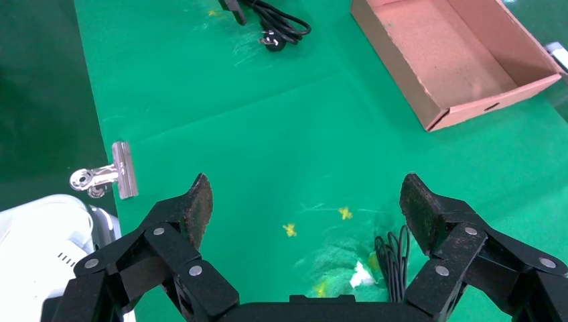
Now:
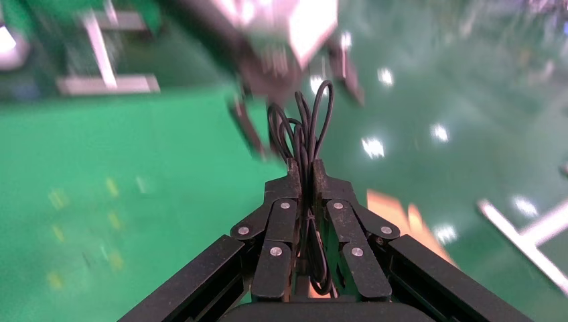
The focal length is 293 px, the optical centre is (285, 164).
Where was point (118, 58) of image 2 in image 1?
out of view
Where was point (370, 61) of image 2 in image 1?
out of view
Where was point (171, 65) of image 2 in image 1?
out of view
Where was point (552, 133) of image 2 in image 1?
out of view
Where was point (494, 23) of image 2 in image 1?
out of view
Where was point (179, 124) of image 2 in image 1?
out of view
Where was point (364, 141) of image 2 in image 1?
out of view
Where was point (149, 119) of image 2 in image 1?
out of view
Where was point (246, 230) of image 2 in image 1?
on the gripper
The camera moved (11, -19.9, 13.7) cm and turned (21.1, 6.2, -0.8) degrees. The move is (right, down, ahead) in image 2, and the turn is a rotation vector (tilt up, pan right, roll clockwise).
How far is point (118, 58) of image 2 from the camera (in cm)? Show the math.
In image 1: out of view, so can't triangulate
Depth ≈ 198.7 cm
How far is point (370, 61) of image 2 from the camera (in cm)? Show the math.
In image 1: out of view, so can't triangulate
Depth ≈ 251.6 cm
